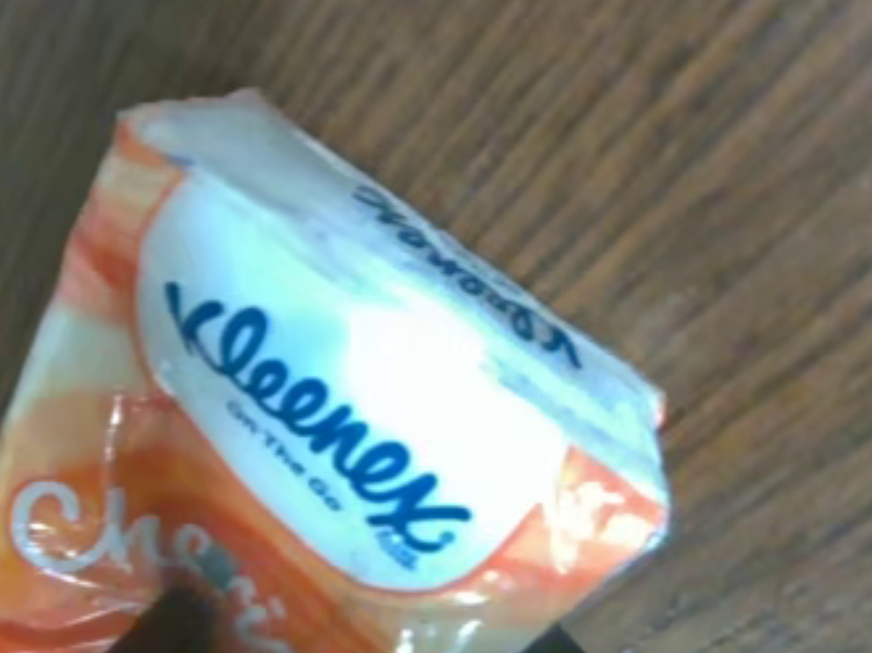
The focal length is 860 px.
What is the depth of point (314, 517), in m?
0.071
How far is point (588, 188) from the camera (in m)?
0.082
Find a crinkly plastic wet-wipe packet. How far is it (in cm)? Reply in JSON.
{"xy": [312, 417], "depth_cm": 6.9}
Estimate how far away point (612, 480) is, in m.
0.066
